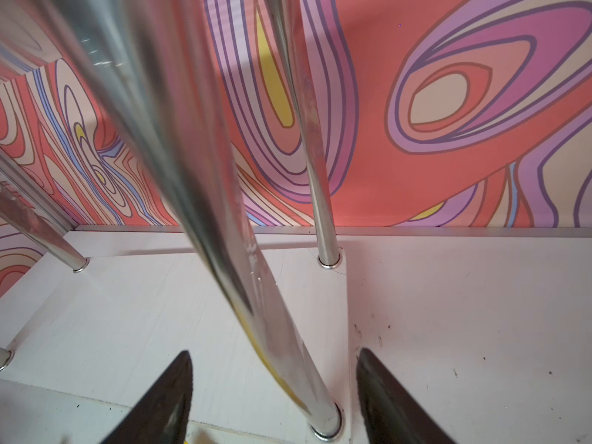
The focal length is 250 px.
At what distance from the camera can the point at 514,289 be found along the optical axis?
1.071 ft

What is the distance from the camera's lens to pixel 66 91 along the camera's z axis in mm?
413

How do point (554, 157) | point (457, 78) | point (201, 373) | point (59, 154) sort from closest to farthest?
point (201, 373), point (457, 78), point (554, 157), point (59, 154)

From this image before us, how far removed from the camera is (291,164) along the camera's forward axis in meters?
0.42

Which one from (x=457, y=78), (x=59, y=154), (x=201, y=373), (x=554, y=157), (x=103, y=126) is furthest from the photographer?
(x=59, y=154)

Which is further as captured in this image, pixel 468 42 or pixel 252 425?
pixel 468 42

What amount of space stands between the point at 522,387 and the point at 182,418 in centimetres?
32.3

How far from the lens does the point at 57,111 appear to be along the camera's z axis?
0.45 metres

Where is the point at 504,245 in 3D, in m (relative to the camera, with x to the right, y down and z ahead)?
(0.278, 0.030, 0.367)

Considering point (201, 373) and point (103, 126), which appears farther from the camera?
point (103, 126)

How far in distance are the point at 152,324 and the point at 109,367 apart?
0.206 ft

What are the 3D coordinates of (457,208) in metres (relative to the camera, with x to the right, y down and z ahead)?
(0.241, -0.019, 0.405)

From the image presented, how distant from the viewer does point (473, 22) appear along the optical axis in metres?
0.27

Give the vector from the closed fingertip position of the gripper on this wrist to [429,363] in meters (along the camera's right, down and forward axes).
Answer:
(0.154, 0.094, 0.195)

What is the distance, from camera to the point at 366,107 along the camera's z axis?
34.1 centimetres

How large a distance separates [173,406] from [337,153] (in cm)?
36.5

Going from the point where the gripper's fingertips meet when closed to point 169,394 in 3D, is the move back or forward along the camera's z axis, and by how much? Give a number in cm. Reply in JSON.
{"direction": "back", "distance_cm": 2.5}

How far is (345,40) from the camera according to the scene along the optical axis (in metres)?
0.30

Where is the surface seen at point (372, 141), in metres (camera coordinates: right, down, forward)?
(0.106, -0.107, 0.368)

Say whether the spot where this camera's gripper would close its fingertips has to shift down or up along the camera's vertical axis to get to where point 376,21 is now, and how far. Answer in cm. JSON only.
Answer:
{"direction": "up", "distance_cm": 25.5}

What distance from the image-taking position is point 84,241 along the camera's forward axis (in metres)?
0.61

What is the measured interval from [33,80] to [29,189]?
34.2 centimetres

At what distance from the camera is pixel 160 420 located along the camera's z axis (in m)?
0.06

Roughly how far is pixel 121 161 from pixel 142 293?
300mm

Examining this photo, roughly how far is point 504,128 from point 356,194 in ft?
0.63

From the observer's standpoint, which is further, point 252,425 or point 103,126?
point 103,126

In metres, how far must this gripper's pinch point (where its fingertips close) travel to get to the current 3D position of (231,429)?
0.20
